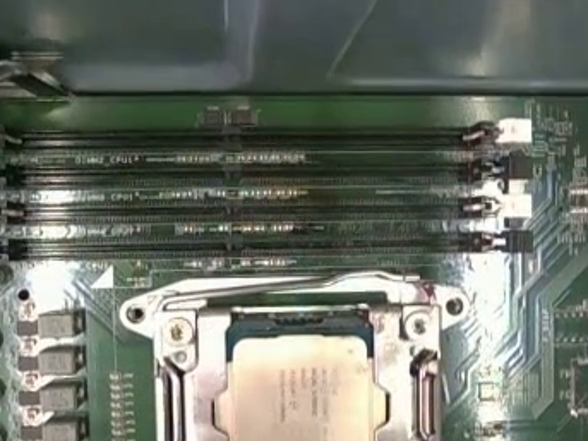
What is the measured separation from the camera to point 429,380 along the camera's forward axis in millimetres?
199

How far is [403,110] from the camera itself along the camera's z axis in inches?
8.08

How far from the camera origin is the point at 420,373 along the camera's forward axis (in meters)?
0.20

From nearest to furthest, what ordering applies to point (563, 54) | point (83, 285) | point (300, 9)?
point (300, 9), point (563, 54), point (83, 285)

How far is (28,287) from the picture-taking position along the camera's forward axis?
0.642 ft

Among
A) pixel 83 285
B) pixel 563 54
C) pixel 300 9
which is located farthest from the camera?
pixel 83 285

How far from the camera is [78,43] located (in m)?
0.17

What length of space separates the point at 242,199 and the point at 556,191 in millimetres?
96

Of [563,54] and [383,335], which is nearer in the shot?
[563,54]

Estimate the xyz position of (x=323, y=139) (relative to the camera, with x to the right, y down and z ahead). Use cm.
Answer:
(0.9, -2.4, 20.3)

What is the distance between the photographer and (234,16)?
0.15 meters

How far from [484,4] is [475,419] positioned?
12.6 cm

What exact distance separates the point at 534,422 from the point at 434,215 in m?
0.07

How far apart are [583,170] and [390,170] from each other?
0.06 meters

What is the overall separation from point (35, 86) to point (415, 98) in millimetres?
111

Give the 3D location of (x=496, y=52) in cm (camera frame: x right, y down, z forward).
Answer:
(5.0, -4.2, 17.3)

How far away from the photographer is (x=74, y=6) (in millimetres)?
140

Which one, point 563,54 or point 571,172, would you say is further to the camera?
point 571,172

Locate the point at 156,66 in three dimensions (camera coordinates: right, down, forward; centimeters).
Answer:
(-3.7, -4.1, 18.4)

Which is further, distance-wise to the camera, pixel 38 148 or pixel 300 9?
pixel 38 148

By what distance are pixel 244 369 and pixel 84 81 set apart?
9.4 centimetres

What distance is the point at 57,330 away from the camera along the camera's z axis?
7.47 inches

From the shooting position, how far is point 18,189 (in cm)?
19.1
